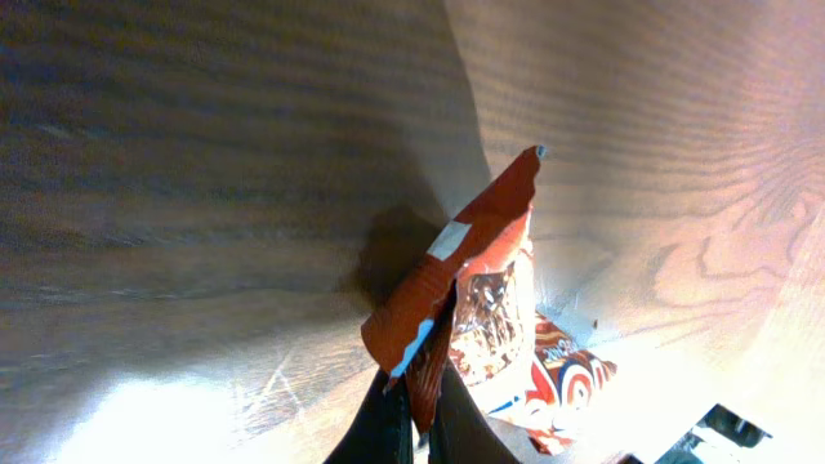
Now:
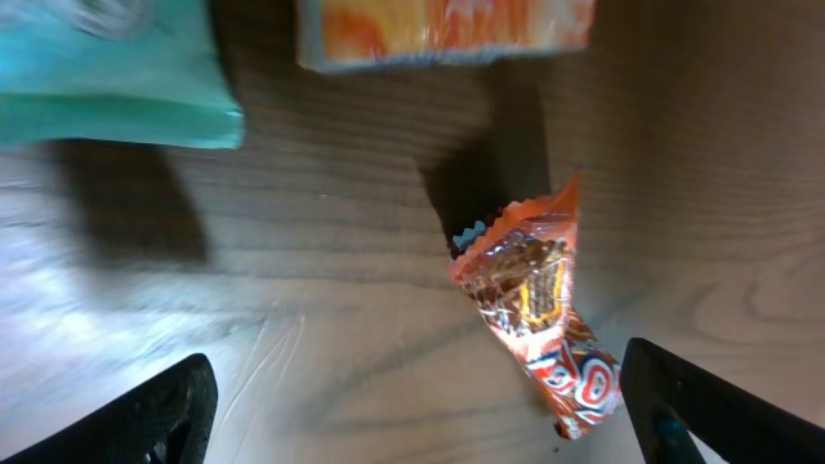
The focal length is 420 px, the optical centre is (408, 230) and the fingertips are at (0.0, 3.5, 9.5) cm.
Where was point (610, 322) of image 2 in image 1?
[574, 301]
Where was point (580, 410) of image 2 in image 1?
[559, 431]
